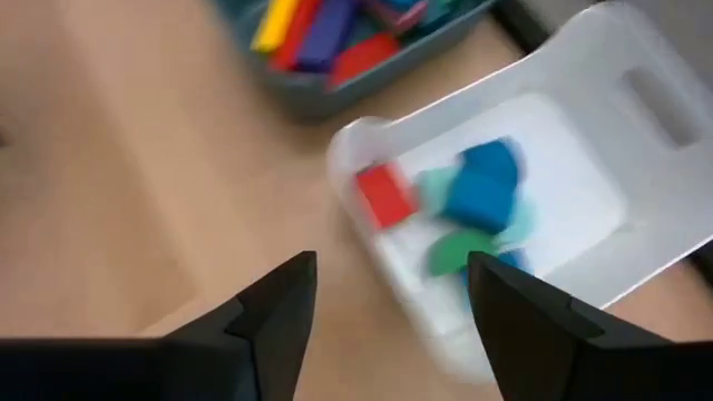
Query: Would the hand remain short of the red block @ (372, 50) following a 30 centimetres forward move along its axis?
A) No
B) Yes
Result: A)
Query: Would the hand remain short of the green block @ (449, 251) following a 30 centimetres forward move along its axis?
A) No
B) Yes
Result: A)
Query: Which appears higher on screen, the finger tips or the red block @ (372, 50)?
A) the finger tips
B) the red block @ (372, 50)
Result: B)
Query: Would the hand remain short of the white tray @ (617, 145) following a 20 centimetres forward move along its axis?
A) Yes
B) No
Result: B)
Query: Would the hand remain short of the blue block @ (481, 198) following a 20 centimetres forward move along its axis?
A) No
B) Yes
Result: A)
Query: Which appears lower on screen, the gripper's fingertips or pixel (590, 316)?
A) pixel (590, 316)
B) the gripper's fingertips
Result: A)
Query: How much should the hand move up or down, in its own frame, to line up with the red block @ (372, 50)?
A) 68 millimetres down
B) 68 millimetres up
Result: B)
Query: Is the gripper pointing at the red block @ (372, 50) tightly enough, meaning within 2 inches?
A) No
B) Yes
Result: A)
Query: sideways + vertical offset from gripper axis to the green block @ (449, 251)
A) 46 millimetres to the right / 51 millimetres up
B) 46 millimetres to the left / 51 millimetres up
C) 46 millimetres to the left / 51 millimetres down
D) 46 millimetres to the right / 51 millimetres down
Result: D)
